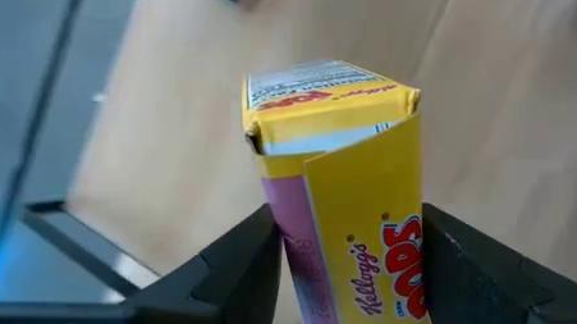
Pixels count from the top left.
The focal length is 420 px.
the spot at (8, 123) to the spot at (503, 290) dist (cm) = 221
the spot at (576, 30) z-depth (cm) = 31
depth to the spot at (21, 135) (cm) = 184
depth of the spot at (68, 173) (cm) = 173
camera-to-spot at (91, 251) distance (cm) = 29
